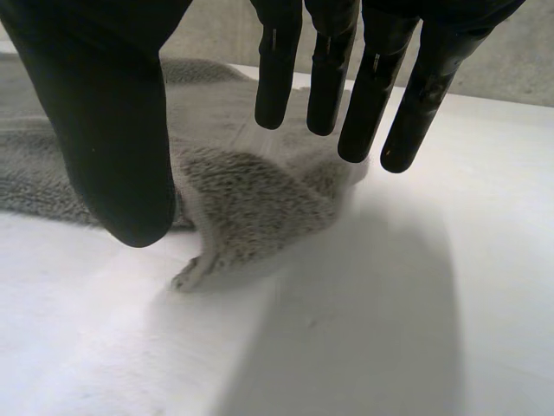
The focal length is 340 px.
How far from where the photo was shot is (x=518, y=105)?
50.8cm

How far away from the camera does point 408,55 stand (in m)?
0.55

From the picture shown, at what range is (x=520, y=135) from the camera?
0.37 m

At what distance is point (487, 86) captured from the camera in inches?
21.11

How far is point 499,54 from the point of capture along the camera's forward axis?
0.51 m

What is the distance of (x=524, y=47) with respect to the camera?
50.0cm

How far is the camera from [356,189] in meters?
0.21

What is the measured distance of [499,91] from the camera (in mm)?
534

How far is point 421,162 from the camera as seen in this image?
26.4 cm
